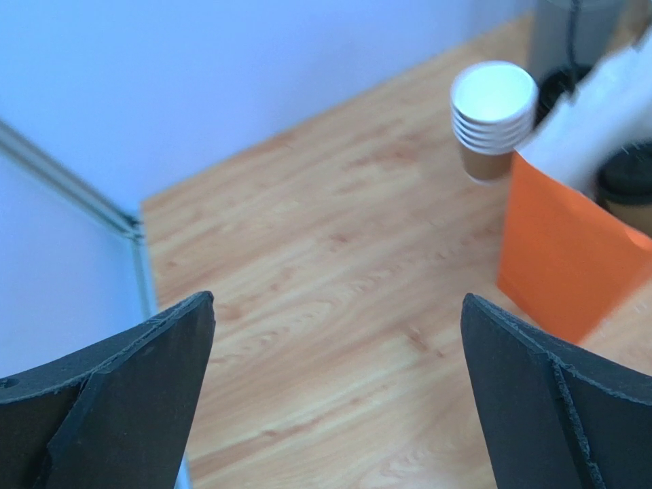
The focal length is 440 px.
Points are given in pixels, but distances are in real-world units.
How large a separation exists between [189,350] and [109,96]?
59.3 centimetres

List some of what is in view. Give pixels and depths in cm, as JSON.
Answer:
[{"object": "orange paper bag", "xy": [561, 254], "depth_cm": 35.0}]

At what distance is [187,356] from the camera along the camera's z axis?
121mm

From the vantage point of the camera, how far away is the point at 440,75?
0.713 meters

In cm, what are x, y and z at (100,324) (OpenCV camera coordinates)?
(-31.3, 11.1, 61.8)

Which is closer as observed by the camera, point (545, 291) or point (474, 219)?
point (545, 291)

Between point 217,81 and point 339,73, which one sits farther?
point 339,73

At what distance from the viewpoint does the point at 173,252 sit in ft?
2.307

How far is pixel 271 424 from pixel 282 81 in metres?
0.489

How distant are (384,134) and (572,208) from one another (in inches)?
16.82

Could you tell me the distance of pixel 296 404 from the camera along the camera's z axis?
543 mm

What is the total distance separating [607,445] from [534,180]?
28.1cm

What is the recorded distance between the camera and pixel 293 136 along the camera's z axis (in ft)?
2.434

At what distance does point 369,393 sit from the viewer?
0.524m

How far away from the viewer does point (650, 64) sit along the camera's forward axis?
0.370m

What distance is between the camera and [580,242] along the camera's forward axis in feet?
1.036

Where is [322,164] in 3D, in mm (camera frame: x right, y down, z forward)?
(-5, -127, 700)

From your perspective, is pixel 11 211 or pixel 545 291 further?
pixel 11 211
